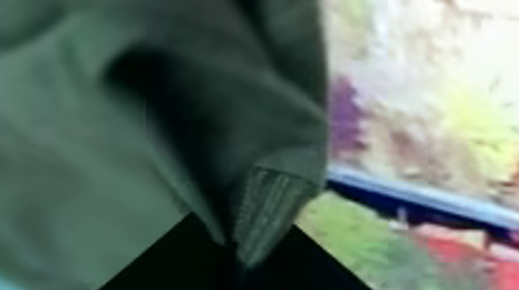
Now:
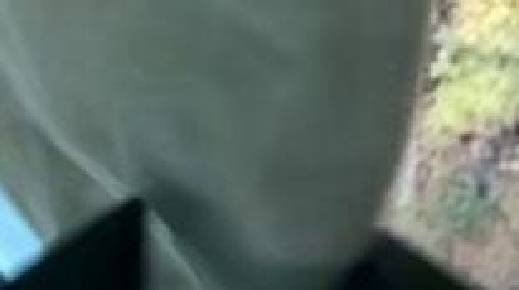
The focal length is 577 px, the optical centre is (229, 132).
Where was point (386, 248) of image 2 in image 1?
on the gripper
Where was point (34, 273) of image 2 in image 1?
on the gripper
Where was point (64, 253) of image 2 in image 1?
on the gripper
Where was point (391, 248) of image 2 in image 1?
on the gripper
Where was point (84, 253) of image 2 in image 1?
on the gripper
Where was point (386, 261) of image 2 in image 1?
on the gripper
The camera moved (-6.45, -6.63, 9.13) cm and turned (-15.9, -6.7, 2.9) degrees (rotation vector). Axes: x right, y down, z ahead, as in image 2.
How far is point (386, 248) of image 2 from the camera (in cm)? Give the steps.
In image 1: it moves with the camera, so can't triangulate
Depth by eye ~ 15.2 cm
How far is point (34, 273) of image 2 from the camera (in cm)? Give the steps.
In image 1: it moves with the camera, so can't triangulate
Depth by eye ~ 13.4 cm
